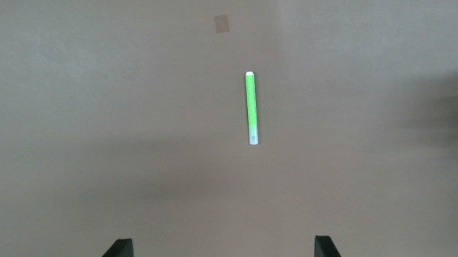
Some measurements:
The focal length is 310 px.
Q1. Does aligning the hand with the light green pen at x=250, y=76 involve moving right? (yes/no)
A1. Yes.

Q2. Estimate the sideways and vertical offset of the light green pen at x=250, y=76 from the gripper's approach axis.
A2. You'd move 20 mm right and 118 mm up.

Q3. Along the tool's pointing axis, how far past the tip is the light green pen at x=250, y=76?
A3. 393 mm in the pointing direction.

